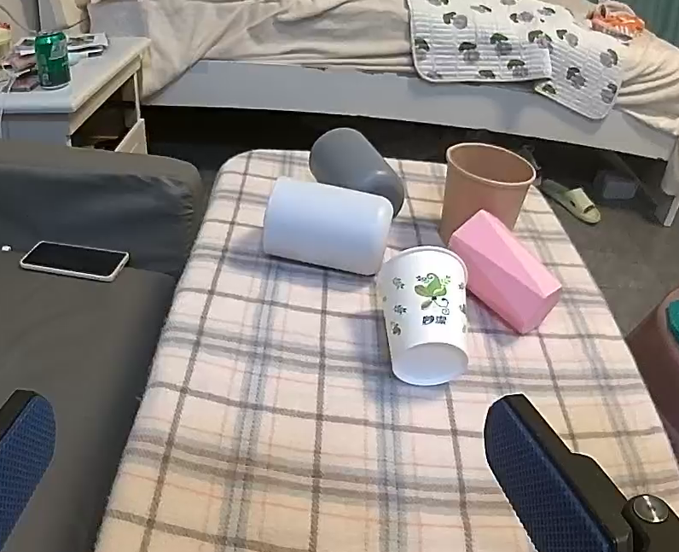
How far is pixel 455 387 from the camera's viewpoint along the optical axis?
372 mm

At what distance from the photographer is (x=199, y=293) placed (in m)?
0.42

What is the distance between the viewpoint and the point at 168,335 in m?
0.38

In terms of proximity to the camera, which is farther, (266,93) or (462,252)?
(266,93)

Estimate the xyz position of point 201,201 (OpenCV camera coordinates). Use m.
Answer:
(-0.199, -0.108, 0.739)

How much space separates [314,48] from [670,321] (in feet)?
3.65

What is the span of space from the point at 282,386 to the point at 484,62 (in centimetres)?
123.6

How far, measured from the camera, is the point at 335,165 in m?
0.51

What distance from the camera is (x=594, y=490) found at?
0.248 feet

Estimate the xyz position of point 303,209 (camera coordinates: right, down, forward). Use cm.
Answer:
(-2.9, -5.4, 42.7)

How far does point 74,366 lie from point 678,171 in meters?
1.77

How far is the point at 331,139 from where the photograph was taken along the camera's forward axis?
533mm

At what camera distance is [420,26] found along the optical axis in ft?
4.19

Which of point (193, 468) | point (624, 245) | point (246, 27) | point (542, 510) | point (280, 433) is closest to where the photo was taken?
point (542, 510)

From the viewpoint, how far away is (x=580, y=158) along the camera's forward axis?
183.4cm

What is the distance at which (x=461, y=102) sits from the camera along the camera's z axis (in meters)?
1.38

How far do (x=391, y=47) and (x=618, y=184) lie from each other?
3.325 feet

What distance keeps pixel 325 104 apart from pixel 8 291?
3.211 ft

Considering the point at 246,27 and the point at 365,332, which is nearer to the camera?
the point at 365,332

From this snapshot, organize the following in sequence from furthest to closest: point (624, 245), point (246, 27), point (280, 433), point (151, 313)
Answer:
point (624, 245), point (246, 27), point (151, 313), point (280, 433)

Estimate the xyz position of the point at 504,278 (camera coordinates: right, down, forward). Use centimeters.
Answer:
(13.4, 0.3, 41.2)

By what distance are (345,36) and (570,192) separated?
908 mm

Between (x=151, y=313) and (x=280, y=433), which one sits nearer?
(x=280, y=433)
